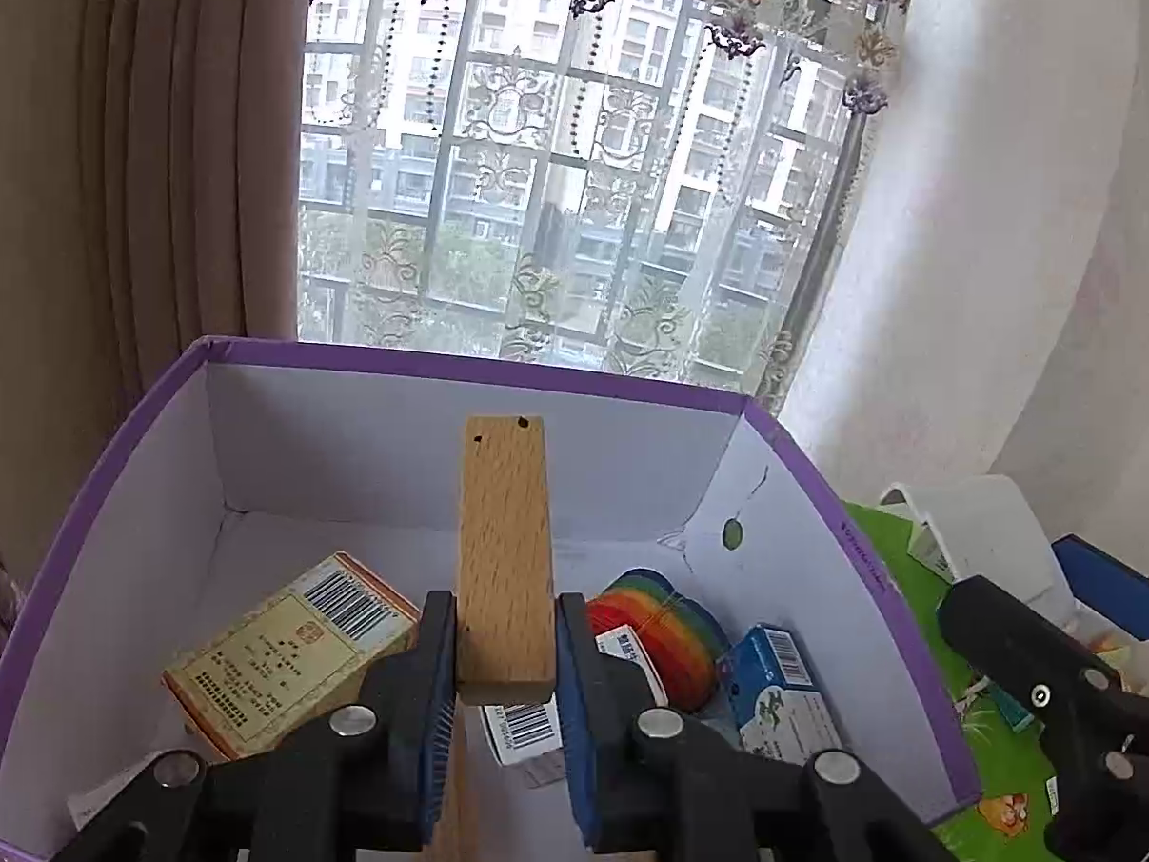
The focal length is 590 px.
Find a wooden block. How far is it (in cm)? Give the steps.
Position in the image: (504, 554)
Edges: (457, 561), (551, 560)
Apparent size = sqrt((551 - 457)**2 + (561 - 560)**2) = 94 px
True size ~ 1.9 cm
Distance = focal length * true size / apparent size = 590 * 1.9 / 94 = 11.9 cm
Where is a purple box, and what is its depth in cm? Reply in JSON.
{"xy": [816, 486], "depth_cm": 24.7}
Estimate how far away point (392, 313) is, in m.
0.812
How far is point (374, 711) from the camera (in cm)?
8.1
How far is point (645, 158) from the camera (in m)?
0.637
